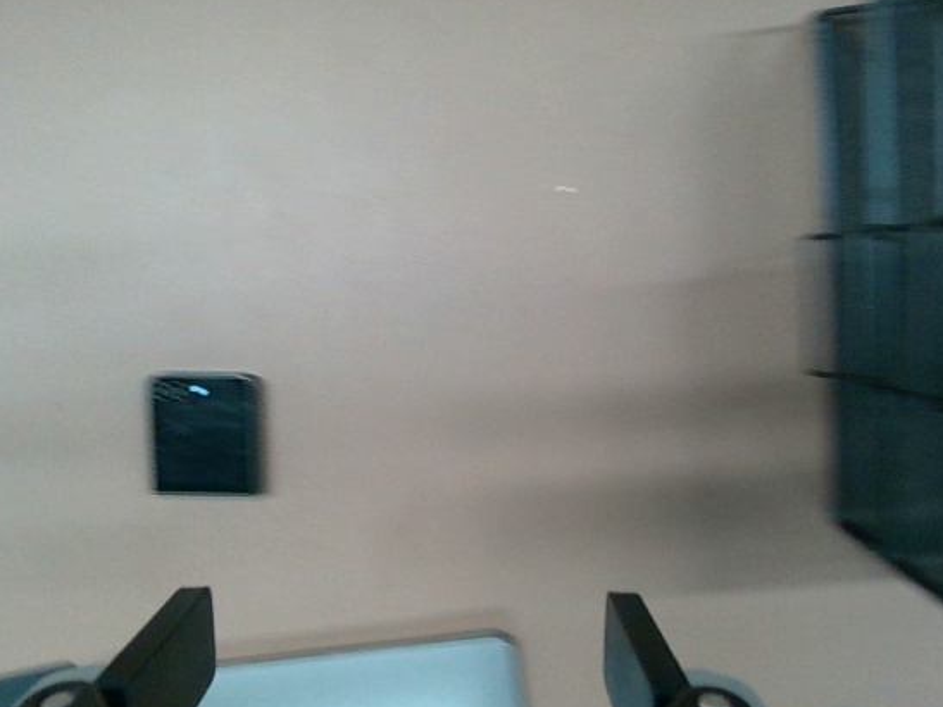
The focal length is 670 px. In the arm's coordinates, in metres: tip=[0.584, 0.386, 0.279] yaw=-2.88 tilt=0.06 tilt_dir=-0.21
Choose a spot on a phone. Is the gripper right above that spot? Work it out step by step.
Phone: pixel (207, 414)
Spot straight below the gripper: (463, 418)
Offset right in the picture: about -0.174 m
Offset up in the picture: about 0.005 m
Picture right, in the arm's axes = (cos(yaw), sin(yaw)) = (cos(-2.88), sin(-2.88)) = (-0.966, -0.259)
Picture up, in the arm's axes = (-sin(yaw), cos(yaw)) = (0.259, -0.966)
Move = offset right * picture right + offset up * picture up = -0.174 * (-0.966, -0.259) + 0.005 * (0.259, -0.966) = (0.169, 0.040) m
Target = tip + move = (0.584, 0.386) + (0.169, 0.040) = (0.753, 0.426) m
Length of the move = sqrt(0.169^2 + 0.040^2) = 0.174 m
Lined up (within 0.02 m)? 0.174 >= 0.02, so no
